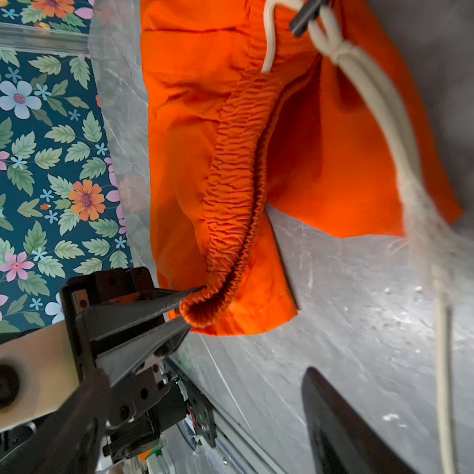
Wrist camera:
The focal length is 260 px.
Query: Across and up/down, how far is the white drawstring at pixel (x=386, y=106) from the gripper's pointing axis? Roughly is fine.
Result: Go 8 centimeters right and 8 centimeters up.
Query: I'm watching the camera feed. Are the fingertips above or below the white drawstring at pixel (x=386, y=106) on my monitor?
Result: In the picture, the fingertips are below the white drawstring at pixel (x=386, y=106).
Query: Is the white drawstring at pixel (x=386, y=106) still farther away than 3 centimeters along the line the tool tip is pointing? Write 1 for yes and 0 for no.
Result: 1
